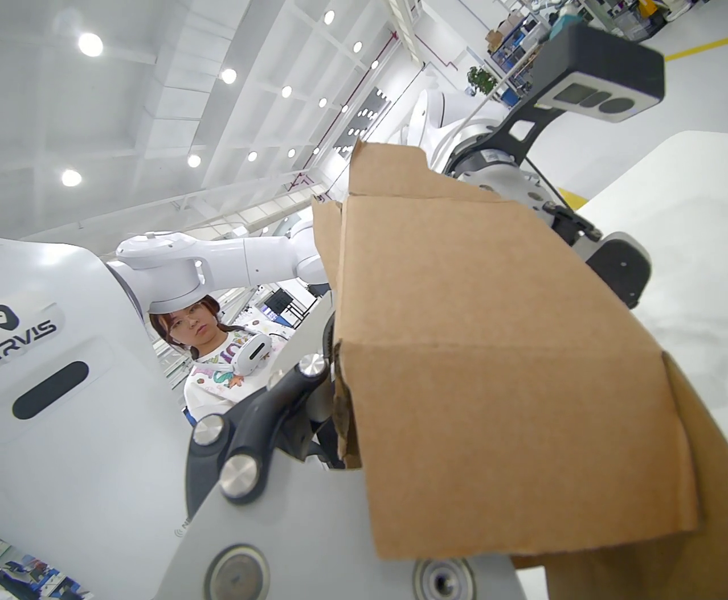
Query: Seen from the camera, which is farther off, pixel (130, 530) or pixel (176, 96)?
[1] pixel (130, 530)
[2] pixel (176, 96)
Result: 2
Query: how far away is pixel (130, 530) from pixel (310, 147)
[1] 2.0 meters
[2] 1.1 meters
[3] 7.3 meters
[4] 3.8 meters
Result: 3
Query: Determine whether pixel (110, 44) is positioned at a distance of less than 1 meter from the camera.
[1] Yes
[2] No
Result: 2
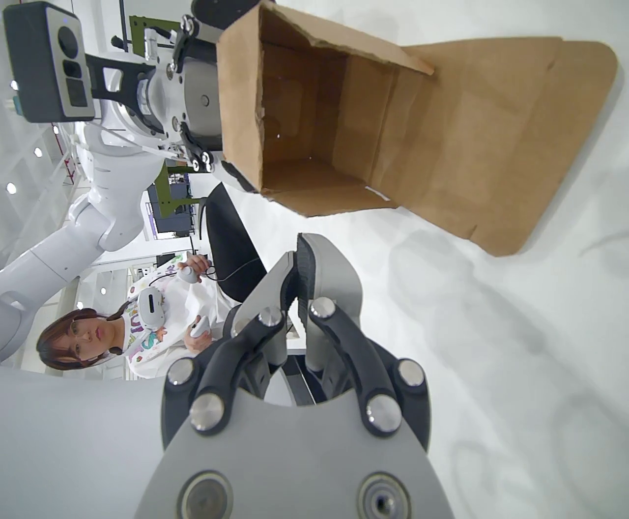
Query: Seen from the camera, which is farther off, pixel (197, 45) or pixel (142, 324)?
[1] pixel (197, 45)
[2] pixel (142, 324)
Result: 2
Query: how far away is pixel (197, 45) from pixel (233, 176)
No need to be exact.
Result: 0.1 meters
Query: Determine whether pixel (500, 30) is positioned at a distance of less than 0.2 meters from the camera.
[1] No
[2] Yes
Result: 2
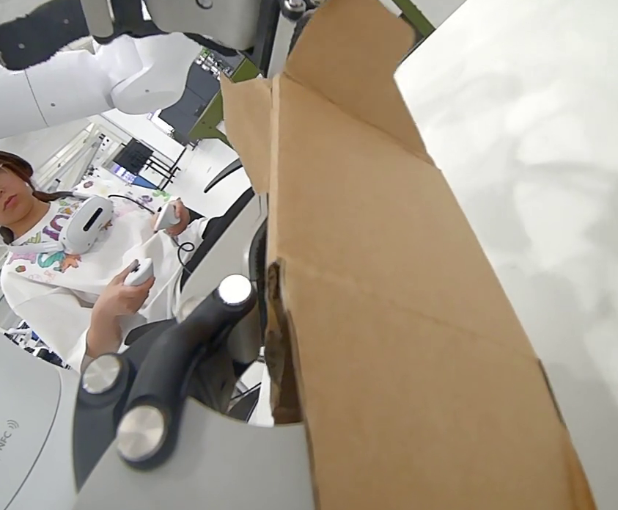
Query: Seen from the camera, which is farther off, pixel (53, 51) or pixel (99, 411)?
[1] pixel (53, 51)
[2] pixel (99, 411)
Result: 1
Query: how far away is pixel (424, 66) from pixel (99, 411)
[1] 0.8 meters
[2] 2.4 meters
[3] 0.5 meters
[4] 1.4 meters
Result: 3
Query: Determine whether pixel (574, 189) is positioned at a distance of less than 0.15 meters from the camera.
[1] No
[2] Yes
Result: 1
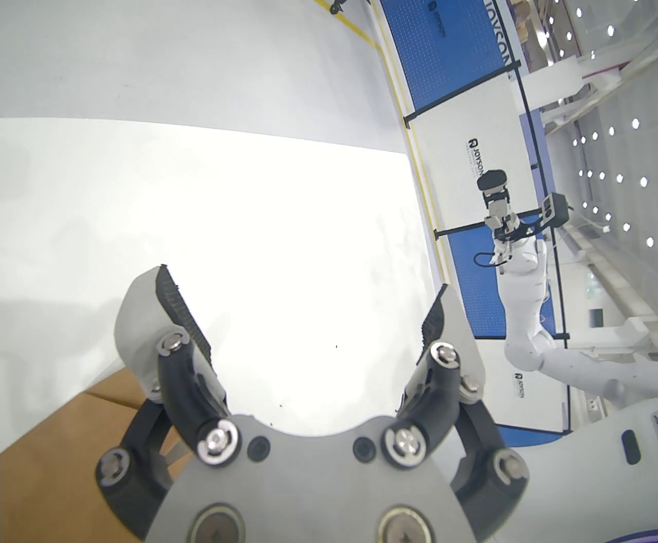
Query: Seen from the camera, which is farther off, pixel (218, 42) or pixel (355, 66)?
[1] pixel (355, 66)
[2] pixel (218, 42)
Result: 1
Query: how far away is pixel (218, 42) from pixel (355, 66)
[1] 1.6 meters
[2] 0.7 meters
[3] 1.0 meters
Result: 1
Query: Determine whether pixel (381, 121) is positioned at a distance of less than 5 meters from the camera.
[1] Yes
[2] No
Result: 1
